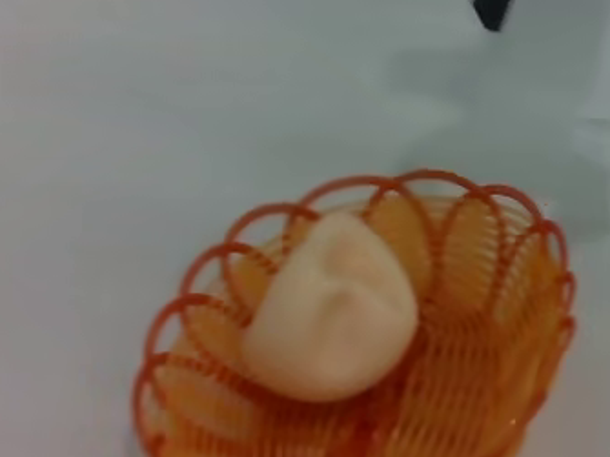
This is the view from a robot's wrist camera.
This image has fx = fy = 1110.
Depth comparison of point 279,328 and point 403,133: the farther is point 403,133.
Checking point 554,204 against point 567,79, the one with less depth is point 554,204.
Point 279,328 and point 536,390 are 85 millimetres apart.
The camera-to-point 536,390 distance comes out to 343 millimetres.
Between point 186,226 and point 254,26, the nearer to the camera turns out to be point 186,226.
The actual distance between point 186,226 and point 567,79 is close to 221 millimetres.
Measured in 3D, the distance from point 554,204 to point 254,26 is 228 millimetres.
